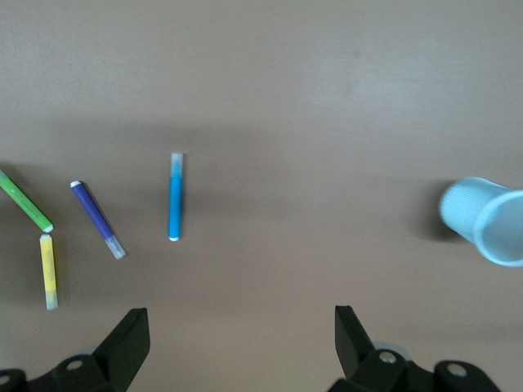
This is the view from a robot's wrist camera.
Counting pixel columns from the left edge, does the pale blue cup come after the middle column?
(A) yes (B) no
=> (A) yes
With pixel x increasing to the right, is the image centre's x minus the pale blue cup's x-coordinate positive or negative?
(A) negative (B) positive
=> (A) negative
